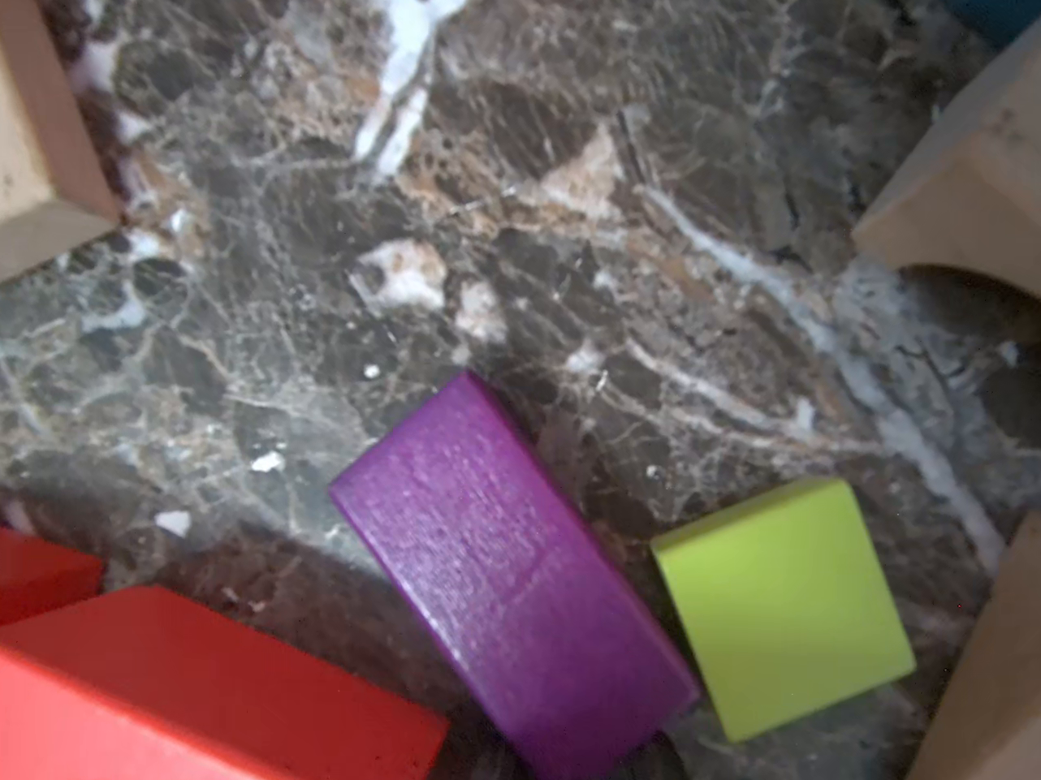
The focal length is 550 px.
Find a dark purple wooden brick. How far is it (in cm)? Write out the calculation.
Position in the image: (570, 666)
Endpoints: (398, 427), (632, 749)
Size in the image = √((632 - 398)² + (749 - 427)²) = 398 px
True size ≈ 5.8 cm
Depth = focal length × true size / size in the image = 550 × 5.8 / 398 = 8.0 cm
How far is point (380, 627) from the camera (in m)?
0.099
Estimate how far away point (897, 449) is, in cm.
9.6
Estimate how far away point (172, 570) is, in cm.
10.0
